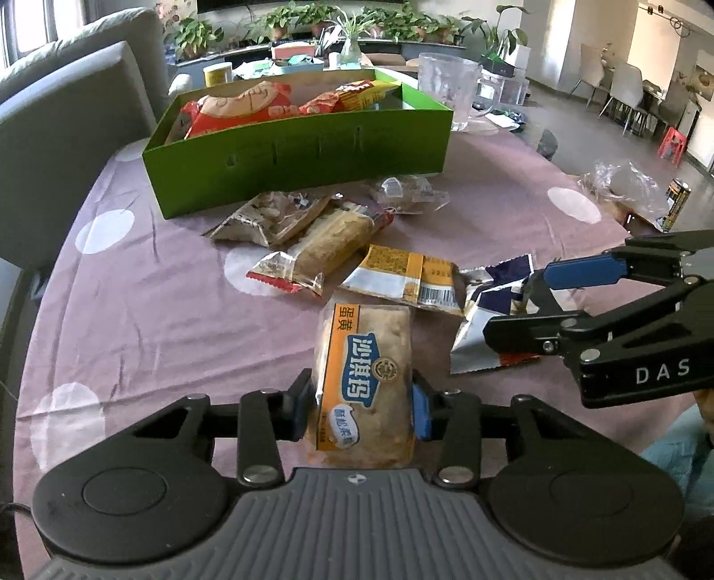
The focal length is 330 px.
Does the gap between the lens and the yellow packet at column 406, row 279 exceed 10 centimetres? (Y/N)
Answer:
Y
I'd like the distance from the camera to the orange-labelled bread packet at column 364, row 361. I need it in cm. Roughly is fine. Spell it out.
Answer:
Thirteen centimetres
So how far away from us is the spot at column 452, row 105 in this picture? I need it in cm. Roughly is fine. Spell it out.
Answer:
Thirty-seven centimetres
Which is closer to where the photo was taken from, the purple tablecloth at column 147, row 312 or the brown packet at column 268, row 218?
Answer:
The purple tablecloth
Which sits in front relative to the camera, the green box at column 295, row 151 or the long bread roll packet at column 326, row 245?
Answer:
The long bread roll packet
